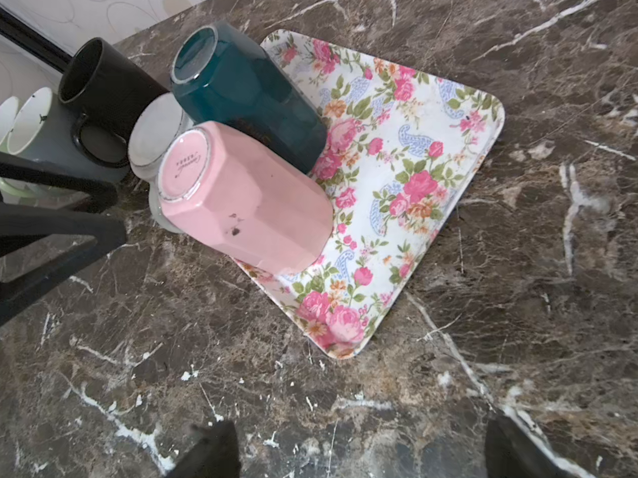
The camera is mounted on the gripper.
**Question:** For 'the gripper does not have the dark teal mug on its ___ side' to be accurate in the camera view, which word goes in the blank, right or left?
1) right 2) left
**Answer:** 1

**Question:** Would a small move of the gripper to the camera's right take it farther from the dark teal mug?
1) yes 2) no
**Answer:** 1

